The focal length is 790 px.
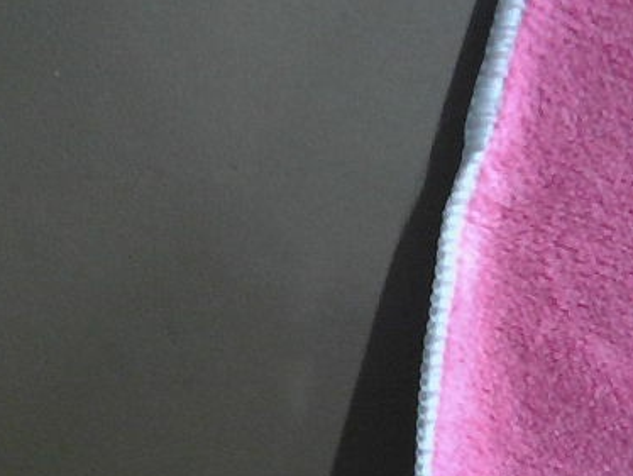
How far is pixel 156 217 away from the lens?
17.7 centimetres

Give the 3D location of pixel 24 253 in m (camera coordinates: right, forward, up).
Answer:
(-0.063, 0.175, -0.003)

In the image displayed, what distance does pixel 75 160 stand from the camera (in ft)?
0.58

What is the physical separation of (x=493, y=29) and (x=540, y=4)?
0.041ft

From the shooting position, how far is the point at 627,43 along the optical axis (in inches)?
7.19

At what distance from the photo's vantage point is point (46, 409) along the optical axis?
175 millimetres

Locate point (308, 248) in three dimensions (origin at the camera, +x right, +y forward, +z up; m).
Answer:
(-0.002, 0.179, -0.002)

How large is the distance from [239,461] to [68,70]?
0.09 metres

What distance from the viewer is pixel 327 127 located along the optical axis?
180 mm

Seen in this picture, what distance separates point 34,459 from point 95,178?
2.49 inches

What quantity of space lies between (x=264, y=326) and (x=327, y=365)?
0.02m

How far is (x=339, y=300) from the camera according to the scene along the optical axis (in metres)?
0.18

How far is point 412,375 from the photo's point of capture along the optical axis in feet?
0.59

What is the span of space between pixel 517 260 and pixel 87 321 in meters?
0.10

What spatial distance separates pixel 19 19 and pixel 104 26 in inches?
0.70

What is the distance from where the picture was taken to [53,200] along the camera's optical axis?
0.18 m

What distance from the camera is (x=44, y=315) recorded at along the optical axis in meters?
0.17

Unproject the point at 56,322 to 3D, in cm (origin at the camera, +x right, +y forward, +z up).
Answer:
(-5.7, 17.5, -1.9)
